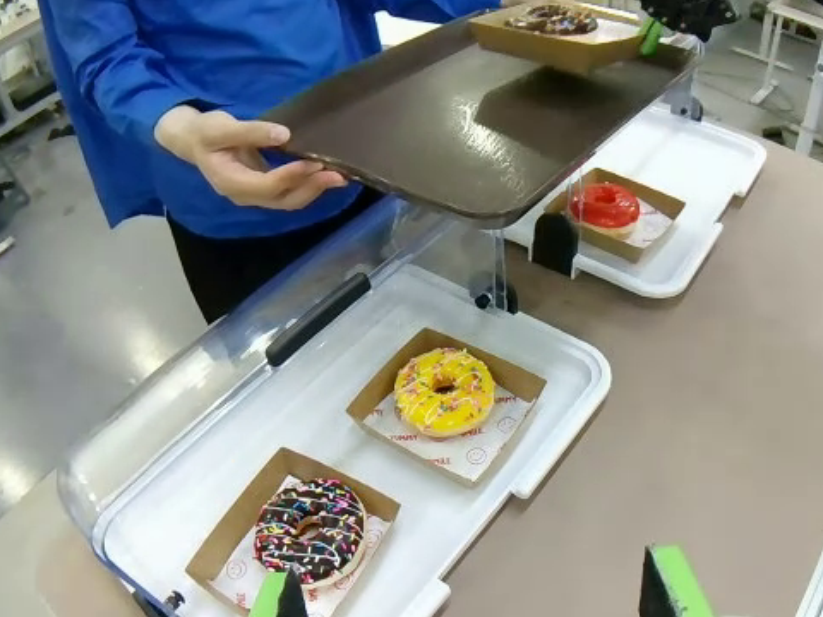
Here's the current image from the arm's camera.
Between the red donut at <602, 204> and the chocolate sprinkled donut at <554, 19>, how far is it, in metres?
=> Straight line: 0.27 metres.
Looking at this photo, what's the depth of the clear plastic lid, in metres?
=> Maybe 0.58 metres.
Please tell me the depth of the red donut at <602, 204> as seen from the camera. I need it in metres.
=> Roughly 0.74 metres.
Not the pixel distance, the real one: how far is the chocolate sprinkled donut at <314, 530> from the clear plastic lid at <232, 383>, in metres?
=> That's roughly 0.19 metres.
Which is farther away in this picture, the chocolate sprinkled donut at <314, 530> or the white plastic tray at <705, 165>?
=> Farther: the white plastic tray
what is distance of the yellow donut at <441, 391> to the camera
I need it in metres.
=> Approximately 0.58 metres.
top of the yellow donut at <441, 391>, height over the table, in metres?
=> Its top is 0.04 metres up.
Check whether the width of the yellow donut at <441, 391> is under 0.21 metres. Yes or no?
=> yes
